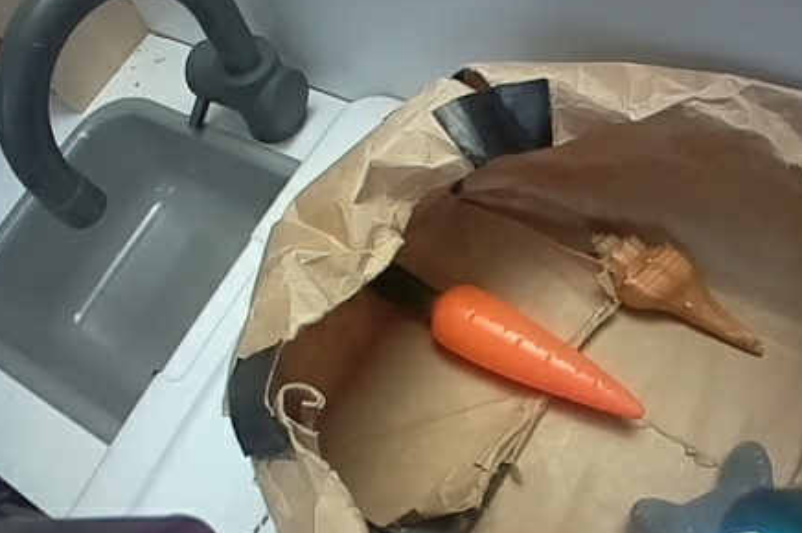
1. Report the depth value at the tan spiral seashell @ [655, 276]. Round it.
About 25cm from the camera.
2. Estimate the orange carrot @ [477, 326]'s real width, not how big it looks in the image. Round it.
The orange carrot @ [477, 326]: about 2cm.
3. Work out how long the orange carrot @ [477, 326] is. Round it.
Around 9cm, longest side.
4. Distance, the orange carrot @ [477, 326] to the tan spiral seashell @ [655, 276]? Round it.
My estimate is 8cm.
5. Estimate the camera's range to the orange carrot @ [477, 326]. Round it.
Looks like 25cm.
